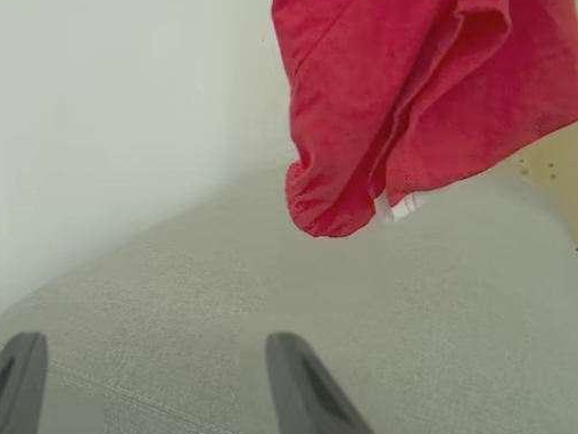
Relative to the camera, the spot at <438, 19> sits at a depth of 30.4 cm.
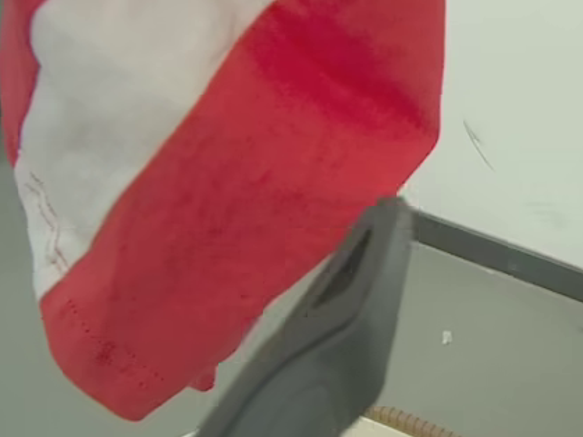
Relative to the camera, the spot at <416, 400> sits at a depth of 66.5 cm.
